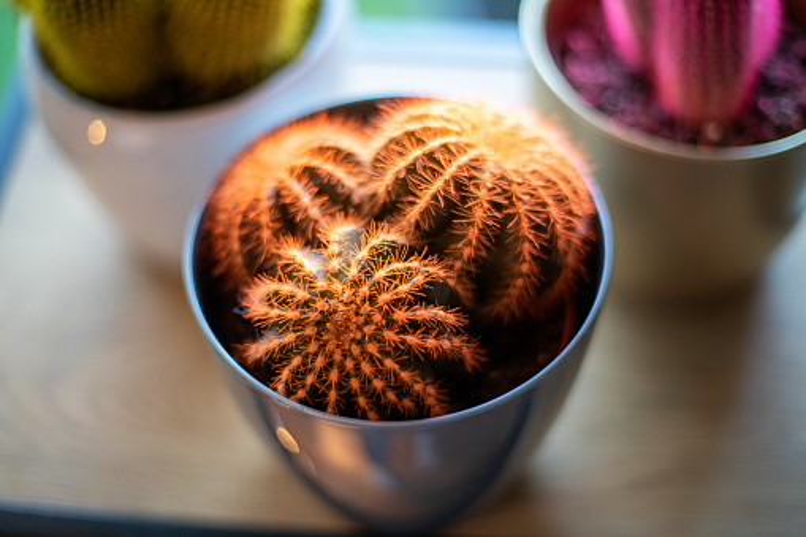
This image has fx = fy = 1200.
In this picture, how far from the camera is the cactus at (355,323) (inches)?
It's about 7.0 in away.

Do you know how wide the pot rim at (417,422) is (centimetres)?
It's about 6.1 cm across.

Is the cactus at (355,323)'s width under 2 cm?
No

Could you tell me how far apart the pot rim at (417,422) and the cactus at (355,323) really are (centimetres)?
I get 1.7 cm.

